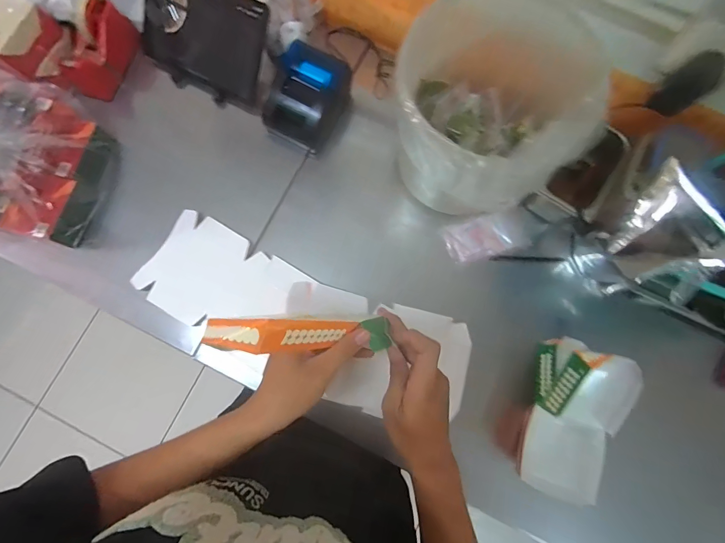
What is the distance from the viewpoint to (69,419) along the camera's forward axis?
4.637 ft

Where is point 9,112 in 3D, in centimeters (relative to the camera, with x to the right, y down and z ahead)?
(-54.4, -24.5, 55.7)

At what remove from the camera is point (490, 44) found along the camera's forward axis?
60.3cm

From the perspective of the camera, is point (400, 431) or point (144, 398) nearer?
point (400, 431)

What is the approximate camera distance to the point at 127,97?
0.756 meters

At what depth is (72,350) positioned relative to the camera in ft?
4.721

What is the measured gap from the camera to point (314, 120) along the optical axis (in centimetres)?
64.1

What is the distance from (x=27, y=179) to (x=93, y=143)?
0.378 feet

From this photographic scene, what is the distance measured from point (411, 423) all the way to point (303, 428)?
0.292 metres

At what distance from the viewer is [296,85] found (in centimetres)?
62.7

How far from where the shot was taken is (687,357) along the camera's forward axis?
2.356ft

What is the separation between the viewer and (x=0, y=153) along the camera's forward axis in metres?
0.549

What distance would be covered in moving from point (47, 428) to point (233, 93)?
1494 mm

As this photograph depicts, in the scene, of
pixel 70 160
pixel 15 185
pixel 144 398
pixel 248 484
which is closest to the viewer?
pixel 248 484

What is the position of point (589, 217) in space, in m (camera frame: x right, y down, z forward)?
(0.364, -0.087, 0.581)

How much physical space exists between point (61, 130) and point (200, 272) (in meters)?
0.328

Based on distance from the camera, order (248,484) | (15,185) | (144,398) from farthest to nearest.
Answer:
(144,398) > (15,185) > (248,484)

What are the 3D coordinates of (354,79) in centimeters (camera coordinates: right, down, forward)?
(-1.7, -38.1, 71.6)

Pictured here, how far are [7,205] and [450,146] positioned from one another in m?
0.724

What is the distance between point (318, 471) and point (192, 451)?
0.283 m

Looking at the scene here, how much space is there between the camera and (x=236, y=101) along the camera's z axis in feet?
2.315

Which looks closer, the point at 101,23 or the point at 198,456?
the point at 198,456

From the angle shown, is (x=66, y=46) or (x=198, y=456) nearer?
(x=198, y=456)
